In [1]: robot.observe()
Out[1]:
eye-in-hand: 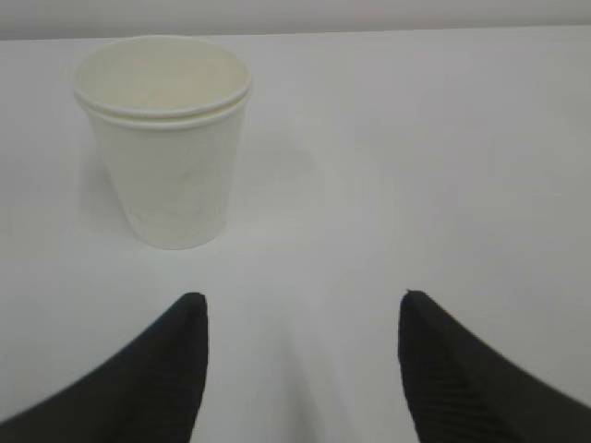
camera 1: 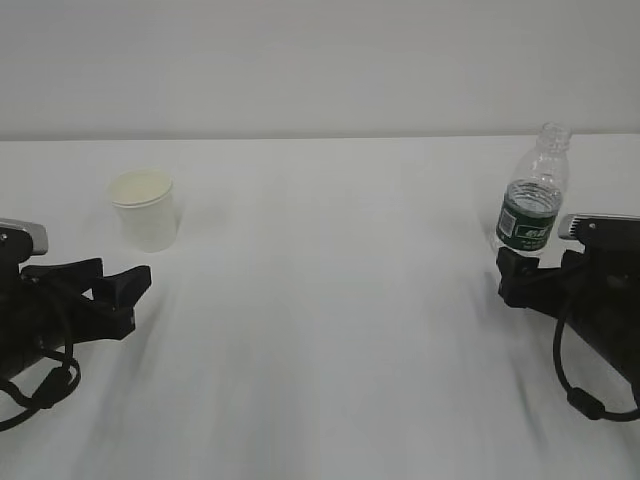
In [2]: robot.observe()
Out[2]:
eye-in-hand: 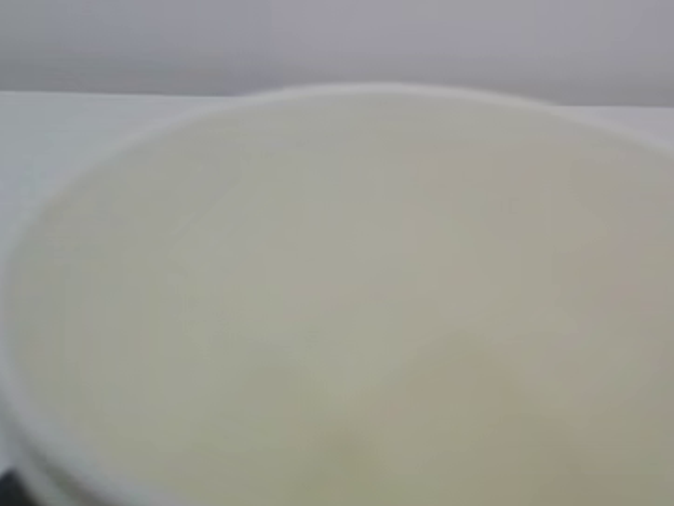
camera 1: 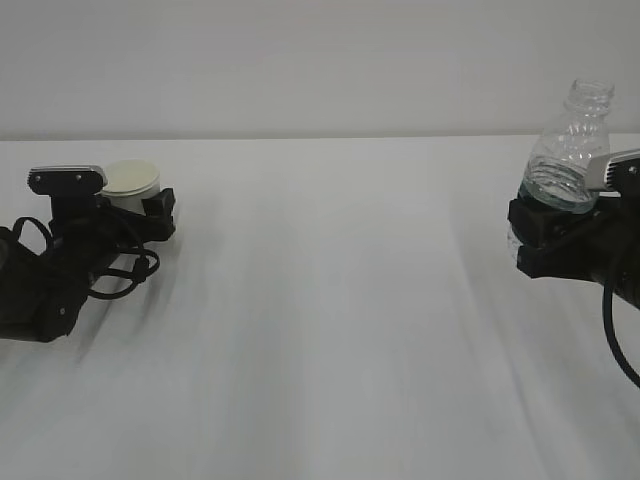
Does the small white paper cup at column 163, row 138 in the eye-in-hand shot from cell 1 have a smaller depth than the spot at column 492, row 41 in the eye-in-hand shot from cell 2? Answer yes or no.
Yes
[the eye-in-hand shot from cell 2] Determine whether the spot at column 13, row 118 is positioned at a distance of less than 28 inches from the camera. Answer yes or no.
Yes
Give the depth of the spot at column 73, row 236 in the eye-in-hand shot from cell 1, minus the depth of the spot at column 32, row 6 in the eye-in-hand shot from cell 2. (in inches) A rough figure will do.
-3 inches
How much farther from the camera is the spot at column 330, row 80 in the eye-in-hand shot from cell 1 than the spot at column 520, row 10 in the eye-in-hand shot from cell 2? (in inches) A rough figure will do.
3 inches
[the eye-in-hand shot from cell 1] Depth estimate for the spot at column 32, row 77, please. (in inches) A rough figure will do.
Approx. 14 inches
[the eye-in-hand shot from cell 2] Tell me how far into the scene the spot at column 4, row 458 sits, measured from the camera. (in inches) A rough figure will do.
Approx. 7 inches
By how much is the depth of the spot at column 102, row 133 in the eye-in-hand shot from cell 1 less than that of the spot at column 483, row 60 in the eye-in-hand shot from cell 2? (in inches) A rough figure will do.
6 inches
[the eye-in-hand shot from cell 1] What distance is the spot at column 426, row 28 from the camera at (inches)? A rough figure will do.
Approx. 21 inches
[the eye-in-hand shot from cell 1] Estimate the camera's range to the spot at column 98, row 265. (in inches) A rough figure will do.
Approx. 9 inches
